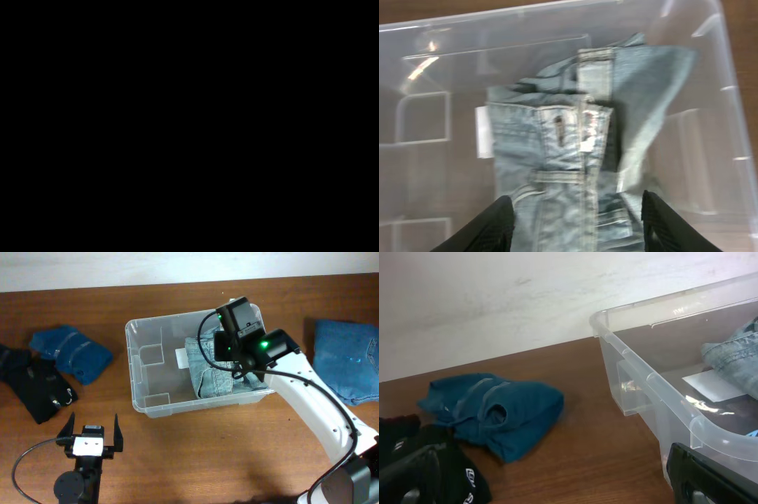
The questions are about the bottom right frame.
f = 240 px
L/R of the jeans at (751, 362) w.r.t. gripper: right
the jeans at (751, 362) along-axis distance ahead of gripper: 21.6cm
